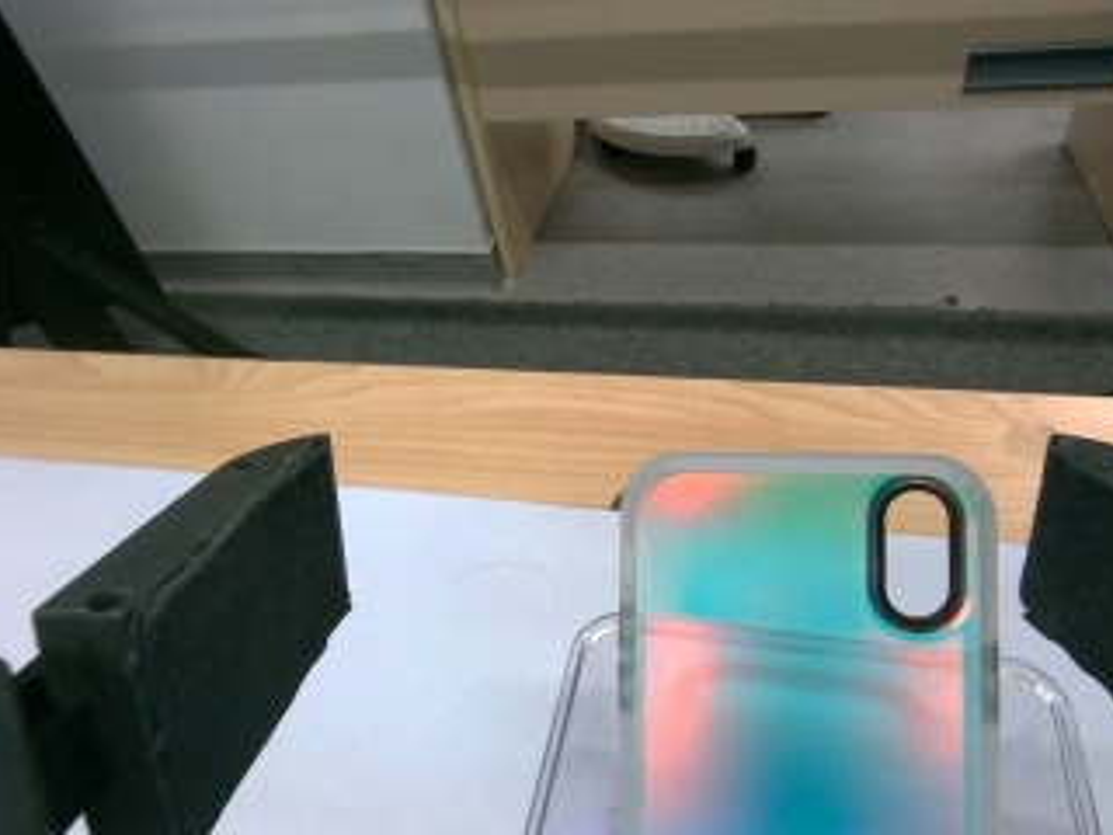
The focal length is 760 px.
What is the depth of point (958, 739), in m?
0.151
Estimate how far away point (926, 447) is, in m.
0.308
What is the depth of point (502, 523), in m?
0.290
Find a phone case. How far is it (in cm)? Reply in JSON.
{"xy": [808, 655], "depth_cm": 15.9}
